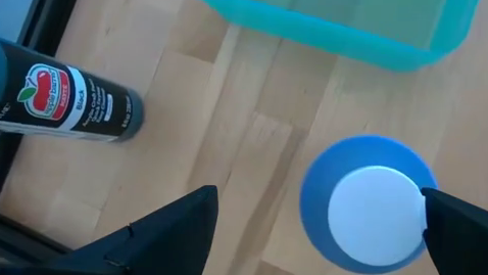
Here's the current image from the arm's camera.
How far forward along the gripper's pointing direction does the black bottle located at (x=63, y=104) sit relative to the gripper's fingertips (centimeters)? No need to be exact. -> Estimated 9 centimeters.
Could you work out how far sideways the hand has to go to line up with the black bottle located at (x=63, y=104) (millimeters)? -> 143 millimeters to the left, more or less.
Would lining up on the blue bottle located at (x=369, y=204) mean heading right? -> yes
